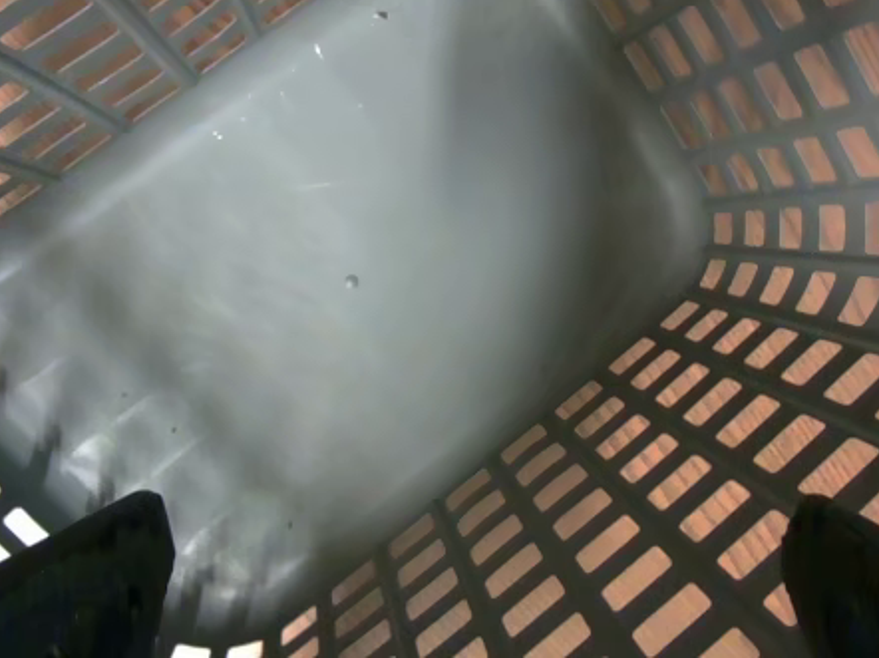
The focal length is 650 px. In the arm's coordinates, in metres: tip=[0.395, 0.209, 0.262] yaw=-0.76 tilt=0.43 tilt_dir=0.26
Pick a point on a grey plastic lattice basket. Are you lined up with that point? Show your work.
Grey plastic lattice basket: pixel (394, 191)
Going straight down, the gripper lands at: (359, 324)
Offset right in the picture ≈ 0.018 m
Offset up in the picture ≈ 0.068 m
Picture right, in the arm's axes = (cos(yaw), sin(yaw)) = (cos(-0.76), sin(-0.76)) = (0.725, -0.689)
Picture up, in the arm's axes = (-sin(yaw), cos(yaw)) = (0.689, 0.725)
Move = offset right × picture right + offset up × picture up = 0.018 × (0.725, -0.689) + 0.068 × (0.689, 0.725) = (0.060, 0.037) m
New position = tip + move = (0.395, 0.209) + (0.060, 0.037) = (0.455, 0.246) m
Length of the move = √(0.060² + 0.037²) = 0.070 m
Lined up (within 0.02 m)? 0.070 ≥ 0.02, so no
